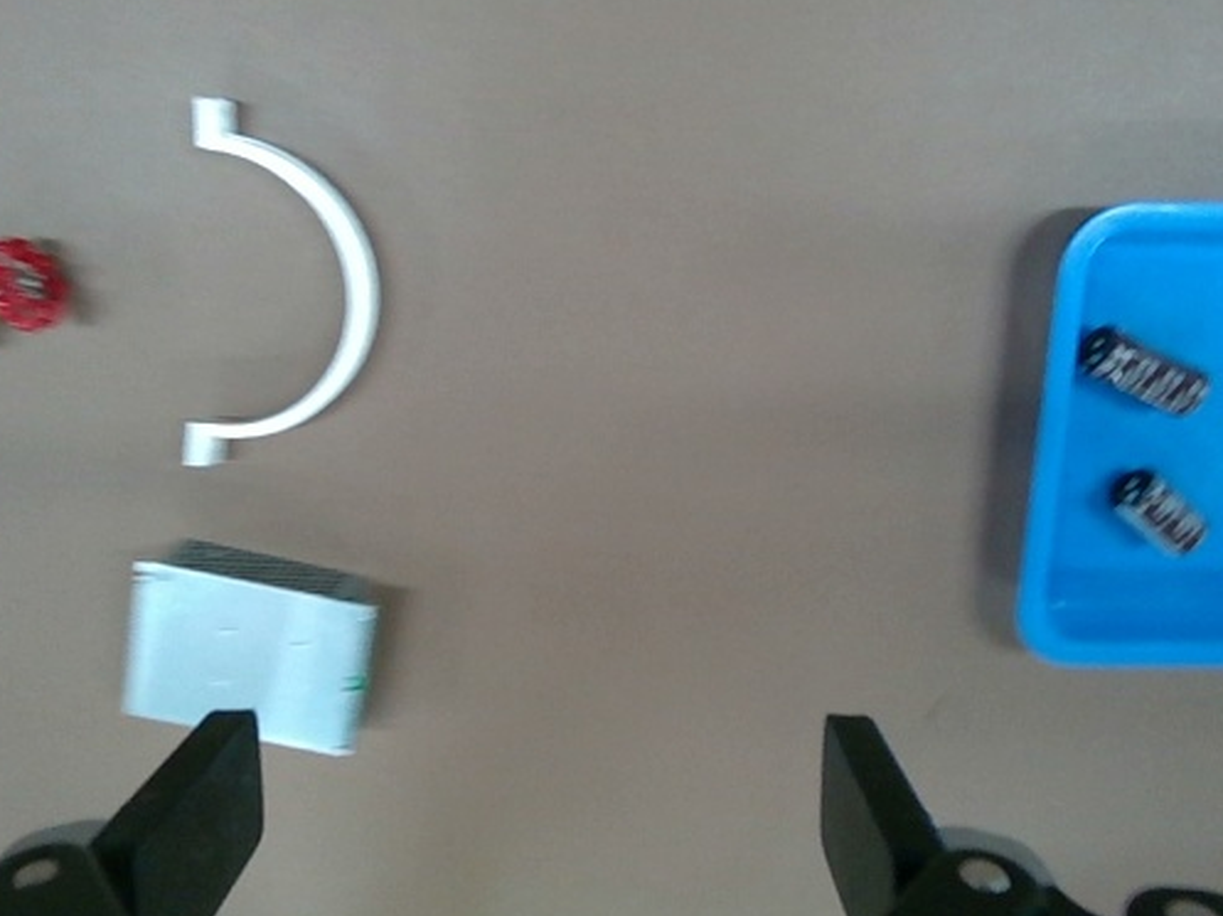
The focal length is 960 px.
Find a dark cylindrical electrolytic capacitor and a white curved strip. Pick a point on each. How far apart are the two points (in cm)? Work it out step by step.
Dark cylindrical electrolytic capacitor: at (1115, 358), depth ≈ 50.5 cm
White curved strip: at (207, 441), depth ≈ 52.5 cm
Difference across the image ≈ 49.3 cm
Depth difference = 52.5 - 50.5 = 2.0 cm
Straight-line distance = √(difference across the image² + depth difference²) = √(49.3² + 2.0²) = 49.3 cm
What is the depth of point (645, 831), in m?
0.610
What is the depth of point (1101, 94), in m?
0.503
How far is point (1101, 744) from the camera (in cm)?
59.7
